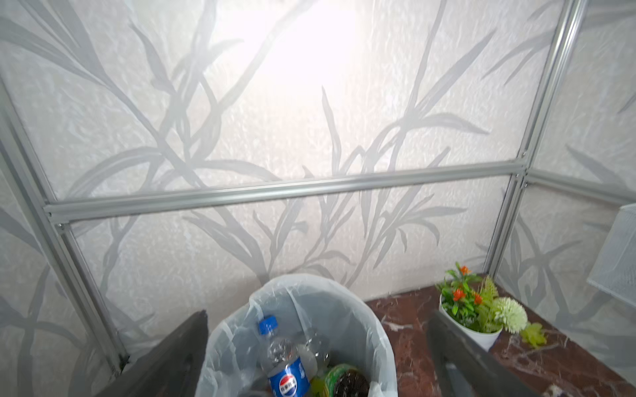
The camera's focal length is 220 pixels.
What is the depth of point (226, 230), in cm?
55.0
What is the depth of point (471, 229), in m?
0.765
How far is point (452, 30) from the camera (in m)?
0.523
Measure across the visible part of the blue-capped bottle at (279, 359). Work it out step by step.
Actual size ~ 6.7 cm
Endpoints: (261, 366), (297, 353)
Size in pixels = sqrt((297 - 261)**2 + (366 - 353)**2) = 38 px
